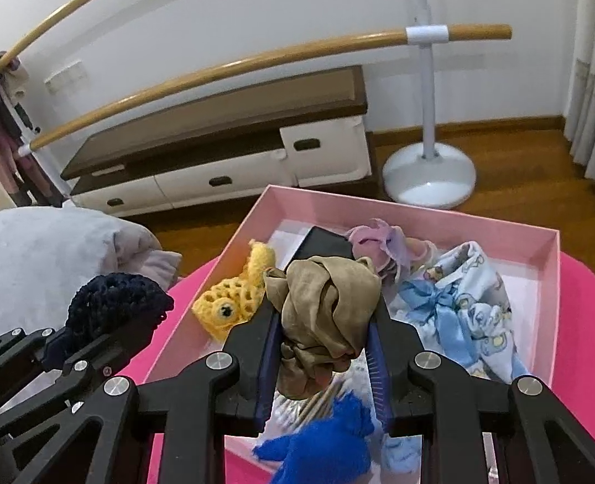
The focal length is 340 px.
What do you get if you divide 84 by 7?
84 divided by 7 is 12.
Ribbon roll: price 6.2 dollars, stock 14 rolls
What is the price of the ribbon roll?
The ribbon roll costs 6.2 dollars.
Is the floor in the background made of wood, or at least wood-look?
Yes, it looks like wood.
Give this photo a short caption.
Gripper sorting soft accessories
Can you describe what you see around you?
Black gripper jaws are holding a bunched-up tan fabric item above a pink box filled with colourful soft items, including yellow, blue and patterned ones. The box rests on a bright pink surface, with a second gripper holding something dark on the left. Behind it are a low cabinet with white drawers, a wooden rail on a white stand and a wooden floor.
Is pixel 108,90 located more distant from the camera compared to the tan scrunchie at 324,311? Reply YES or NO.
YES
